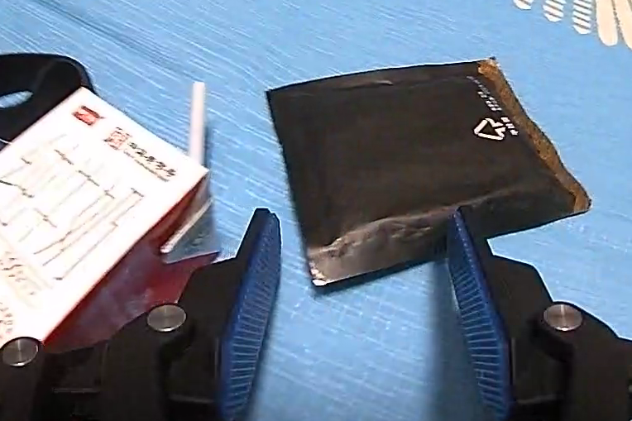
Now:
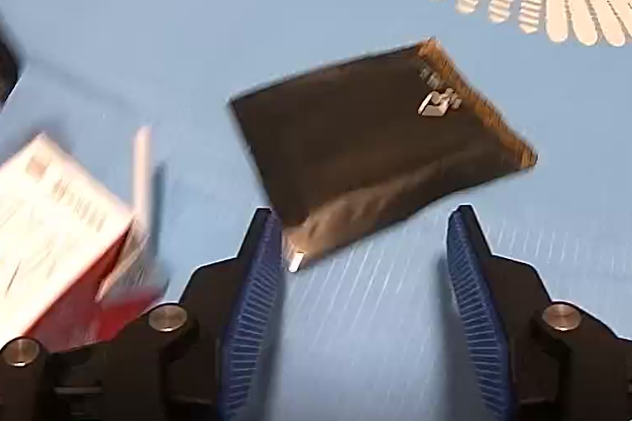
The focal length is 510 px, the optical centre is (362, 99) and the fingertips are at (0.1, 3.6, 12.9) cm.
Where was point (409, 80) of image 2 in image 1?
[465, 98]
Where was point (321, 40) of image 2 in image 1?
[381, 22]
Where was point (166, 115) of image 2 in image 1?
[212, 87]
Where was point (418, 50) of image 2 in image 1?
[477, 68]
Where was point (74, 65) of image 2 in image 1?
[119, 25]
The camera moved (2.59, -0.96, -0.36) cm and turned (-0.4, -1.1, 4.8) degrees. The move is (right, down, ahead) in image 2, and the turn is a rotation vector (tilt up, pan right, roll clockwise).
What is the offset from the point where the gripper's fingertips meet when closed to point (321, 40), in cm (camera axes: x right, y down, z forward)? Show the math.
Match in image 1: (381, 22)
Lens distortion: small
Corrected for the turn = (381, 22) rotated by (0.4, 1.1, -4.8) degrees = (384, 17)
Shift in x = 384 - 321 = 63 px
Pixels from centre = 384 - 362 = 22 px
Depth = (focal length * move right - pixels from centre * move ahead) / shift = (510 * 2.59 - 22 * (-0.36)) / 63 = (1320.9 - (-7.92)) / 63 = 1328.82 / 63 = 21.1 cm
Right of the camera = (x - centre x) * depth / focal length = (321 - 362) * 21.1 / 510 = -1.7 cm
Down from the camera = (y - centre y) * depth / focal length = (40 - 99) * 21.1 / 510 = -2.4 cm
From the fingertips = (right, down, depth) - fingertips = (-1.7, -2.4, 21.1) - (0.1, 3.6, 12.9) = (-1.8, -6.0, 8.2) cm
Would the fingertips close on that exact spot? no
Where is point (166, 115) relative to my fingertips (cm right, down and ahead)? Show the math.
Match in image 1: (212, 87)
Lens distortion: too large to triangulate
Depth ~ 17.3 cm
Right of the camera ~ -7.0 cm
Down from the camera ~ 0.6 cm
From the fingertips = (right, down, depth) - fingertips = (-7.0, 0.6, 17.3) - (0.1, 3.6, 12.9) = (-7.1, -3.0, 4.4) cm
Would the fingertips close on that exact spot? no
